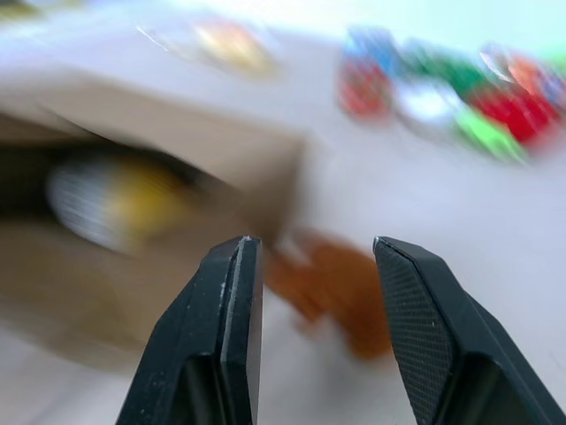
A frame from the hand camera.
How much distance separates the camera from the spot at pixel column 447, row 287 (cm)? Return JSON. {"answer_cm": 6.9}
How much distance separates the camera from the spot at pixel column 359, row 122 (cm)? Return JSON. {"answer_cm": 36.0}
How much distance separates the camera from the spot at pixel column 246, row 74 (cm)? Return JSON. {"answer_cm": 44.6}
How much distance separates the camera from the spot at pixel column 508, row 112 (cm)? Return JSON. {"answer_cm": 35.4}
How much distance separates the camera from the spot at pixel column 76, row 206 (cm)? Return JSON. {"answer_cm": 20.9}
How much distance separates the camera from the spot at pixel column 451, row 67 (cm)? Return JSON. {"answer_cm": 41.4}
